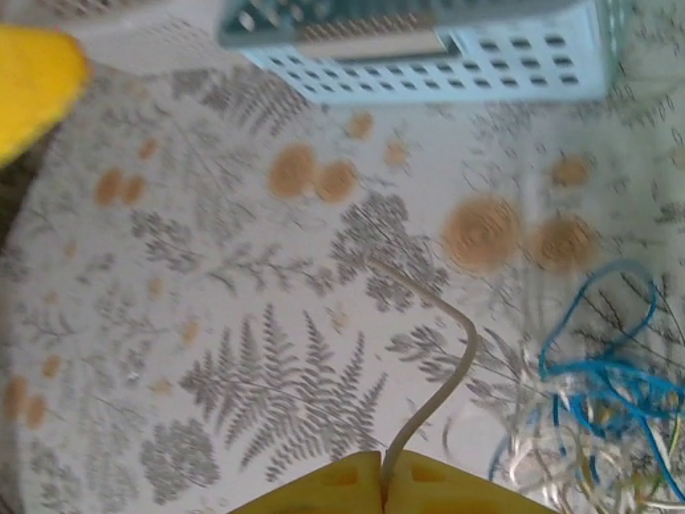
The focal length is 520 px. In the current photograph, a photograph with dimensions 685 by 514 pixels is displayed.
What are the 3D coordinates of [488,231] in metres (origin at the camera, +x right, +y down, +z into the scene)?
(0.075, -0.013, 0.263)

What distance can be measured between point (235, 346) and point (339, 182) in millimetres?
125

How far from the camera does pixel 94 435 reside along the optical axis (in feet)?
1.273

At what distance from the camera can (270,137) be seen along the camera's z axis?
379 mm

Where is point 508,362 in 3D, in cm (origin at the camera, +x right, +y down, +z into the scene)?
(7.8, 5.0, 23.7)

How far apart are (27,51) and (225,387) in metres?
0.212

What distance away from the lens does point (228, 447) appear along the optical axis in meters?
0.314

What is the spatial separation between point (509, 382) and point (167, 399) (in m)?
0.235

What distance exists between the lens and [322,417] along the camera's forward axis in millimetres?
284

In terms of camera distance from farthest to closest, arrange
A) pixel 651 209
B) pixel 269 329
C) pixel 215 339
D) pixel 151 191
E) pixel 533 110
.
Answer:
pixel 151 191, pixel 215 339, pixel 269 329, pixel 533 110, pixel 651 209

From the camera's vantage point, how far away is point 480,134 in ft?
0.929

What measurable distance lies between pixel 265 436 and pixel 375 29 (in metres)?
0.225

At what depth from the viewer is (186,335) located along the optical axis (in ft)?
1.200

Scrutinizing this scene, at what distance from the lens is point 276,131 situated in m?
0.377

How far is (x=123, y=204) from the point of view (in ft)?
1.506

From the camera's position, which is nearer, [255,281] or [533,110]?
[533,110]
